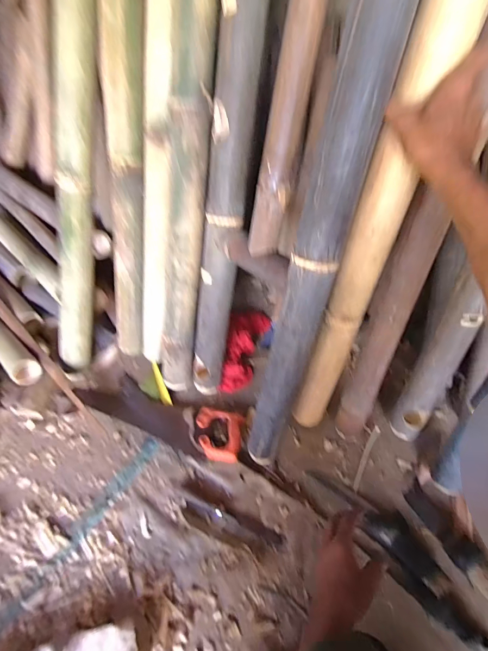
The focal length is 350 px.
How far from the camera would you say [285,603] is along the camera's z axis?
0.620 metres

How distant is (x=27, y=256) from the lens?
1.027 metres

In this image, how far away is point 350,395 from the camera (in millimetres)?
730

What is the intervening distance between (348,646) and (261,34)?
0.777 metres

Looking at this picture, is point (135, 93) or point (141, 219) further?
point (141, 219)

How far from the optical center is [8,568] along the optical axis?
68.0cm

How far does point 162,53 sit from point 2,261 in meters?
0.801

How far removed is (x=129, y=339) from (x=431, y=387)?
717mm

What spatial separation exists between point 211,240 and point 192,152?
6.15 inches

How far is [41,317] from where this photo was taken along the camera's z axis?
0.990 m

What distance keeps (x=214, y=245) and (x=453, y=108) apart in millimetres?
419

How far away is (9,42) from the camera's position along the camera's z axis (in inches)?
57.01

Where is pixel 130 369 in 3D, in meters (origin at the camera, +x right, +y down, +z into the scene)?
(-0.308, 0.120, 0.956)

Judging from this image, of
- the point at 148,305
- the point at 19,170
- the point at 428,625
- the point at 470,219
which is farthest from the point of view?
the point at 19,170

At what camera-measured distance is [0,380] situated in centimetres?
93.5

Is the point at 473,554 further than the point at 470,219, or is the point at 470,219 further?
the point at 473,554

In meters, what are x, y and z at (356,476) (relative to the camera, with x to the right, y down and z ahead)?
(0.240, 0.320, 0.751)

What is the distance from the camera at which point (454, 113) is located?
0.386 metres

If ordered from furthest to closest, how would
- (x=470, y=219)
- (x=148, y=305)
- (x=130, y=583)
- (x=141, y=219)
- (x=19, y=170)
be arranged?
(x=19, y=170), (x=148, y=305), (x=141, y=219), (x=130, y=583), (x=470, y=219)

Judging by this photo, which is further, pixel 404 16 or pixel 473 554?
pixel 473 554

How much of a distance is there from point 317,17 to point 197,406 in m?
0.733

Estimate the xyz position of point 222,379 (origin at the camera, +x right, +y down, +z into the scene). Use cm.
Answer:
(-5.3, 13.3, 86.7)

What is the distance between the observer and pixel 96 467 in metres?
0.803
